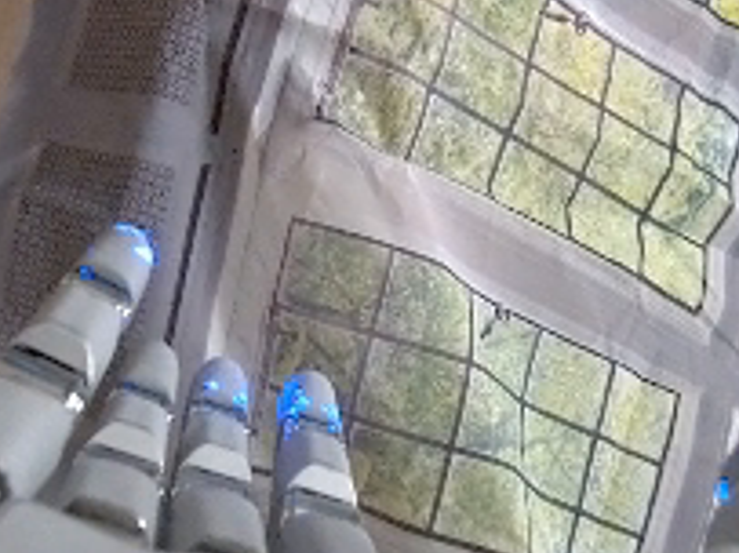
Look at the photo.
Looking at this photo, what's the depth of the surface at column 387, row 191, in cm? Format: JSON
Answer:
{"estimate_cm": 56.0}
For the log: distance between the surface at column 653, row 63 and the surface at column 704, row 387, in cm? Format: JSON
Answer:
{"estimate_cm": 24.2}
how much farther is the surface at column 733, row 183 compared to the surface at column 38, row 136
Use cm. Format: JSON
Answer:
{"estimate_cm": 14.3}
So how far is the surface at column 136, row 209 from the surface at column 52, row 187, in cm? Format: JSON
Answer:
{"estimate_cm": 6.4}
